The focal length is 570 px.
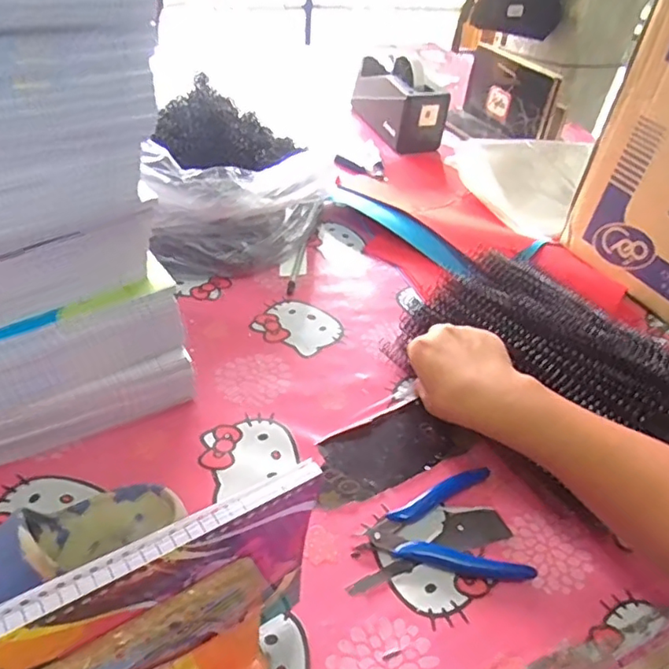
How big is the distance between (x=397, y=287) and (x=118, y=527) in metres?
0.378

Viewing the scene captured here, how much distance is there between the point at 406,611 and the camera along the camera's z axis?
374mm

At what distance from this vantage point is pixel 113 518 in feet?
1.280

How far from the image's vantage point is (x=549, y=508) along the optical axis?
0.442 metres

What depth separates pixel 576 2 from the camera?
6.183 ft

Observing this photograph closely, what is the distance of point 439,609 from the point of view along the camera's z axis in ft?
1.236

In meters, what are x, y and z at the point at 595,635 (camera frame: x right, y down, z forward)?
(0.169, 0.195, 0.372)

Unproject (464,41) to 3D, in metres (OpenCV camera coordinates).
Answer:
(0.485, -1.091, 2.131)

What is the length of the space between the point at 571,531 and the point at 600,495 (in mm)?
63

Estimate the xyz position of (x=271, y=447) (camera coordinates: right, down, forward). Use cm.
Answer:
(-5.1, 9.1, 46.1)

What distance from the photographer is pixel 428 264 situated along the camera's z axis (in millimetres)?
650

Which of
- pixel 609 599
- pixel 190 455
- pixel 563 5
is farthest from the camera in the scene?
pixel 563 5

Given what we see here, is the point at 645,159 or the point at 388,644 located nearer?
the point at 388,644

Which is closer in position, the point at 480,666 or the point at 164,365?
the point at 480,666

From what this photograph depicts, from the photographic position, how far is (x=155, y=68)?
1.757 m

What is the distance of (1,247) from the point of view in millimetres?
348

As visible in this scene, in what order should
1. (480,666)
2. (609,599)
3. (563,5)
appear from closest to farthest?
(480,666) < (609,599) < (563,5)

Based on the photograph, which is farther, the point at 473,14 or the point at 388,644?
the point at 473,14

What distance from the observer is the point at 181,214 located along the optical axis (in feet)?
1.846

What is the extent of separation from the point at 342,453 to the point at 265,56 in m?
1.726

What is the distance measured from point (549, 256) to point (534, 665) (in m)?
0.460

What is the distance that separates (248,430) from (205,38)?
5.517ft

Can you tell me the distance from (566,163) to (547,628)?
65.6cm
